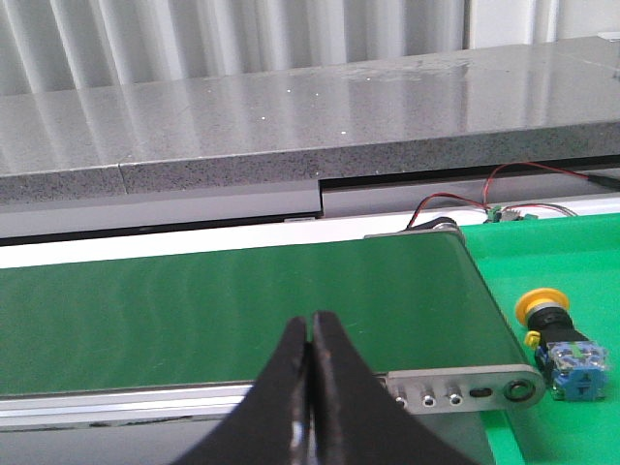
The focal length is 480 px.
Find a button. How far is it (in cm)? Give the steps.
Position in the image: (562, 342)
Edges: (537, 288), (592, 400)
Size in pixels = sqrt((592 - 537)^2 + (400 - 288)^2) = 125 px
Physical size ≈ 8.4 cm
Depth = focal length * physical size / size in pixels = 480 * 8.4 / 125 = 32.3 cm
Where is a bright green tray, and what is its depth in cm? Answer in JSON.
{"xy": [572, 252], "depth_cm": 45.7}
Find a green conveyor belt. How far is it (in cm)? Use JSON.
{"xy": [242, 304], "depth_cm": 32.8}
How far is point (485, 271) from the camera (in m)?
0.446
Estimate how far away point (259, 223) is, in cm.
60.4
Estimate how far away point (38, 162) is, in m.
0.600
